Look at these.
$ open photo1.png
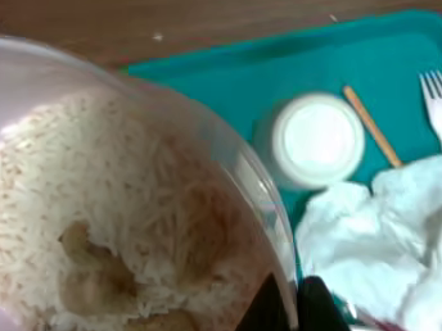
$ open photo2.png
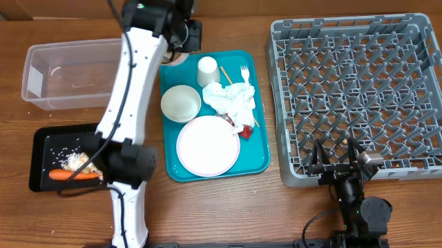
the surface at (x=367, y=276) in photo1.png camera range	0.279m
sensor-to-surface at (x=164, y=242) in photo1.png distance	0.126m
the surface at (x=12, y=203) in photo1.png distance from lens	0.134m
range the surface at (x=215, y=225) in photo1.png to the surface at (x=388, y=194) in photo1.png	0.227m
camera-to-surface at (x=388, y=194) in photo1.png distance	0.308m
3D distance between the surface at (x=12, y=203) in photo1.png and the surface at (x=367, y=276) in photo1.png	0.226m
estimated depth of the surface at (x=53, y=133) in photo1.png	0.129m
